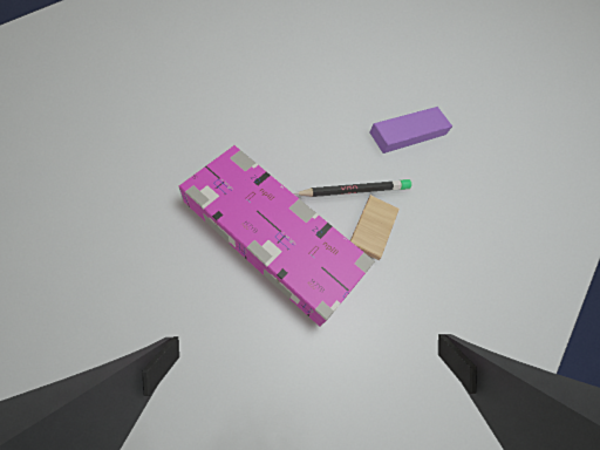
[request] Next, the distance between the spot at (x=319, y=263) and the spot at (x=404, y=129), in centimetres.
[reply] 18.8
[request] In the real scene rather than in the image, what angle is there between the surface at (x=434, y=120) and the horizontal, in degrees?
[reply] 0
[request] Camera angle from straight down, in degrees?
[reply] 27
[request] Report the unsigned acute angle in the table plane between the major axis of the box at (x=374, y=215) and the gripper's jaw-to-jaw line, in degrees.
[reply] 65
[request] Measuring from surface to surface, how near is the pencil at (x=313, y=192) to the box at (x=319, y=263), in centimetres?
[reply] 1.2
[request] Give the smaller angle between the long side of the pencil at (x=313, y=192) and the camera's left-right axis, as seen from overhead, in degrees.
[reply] 10
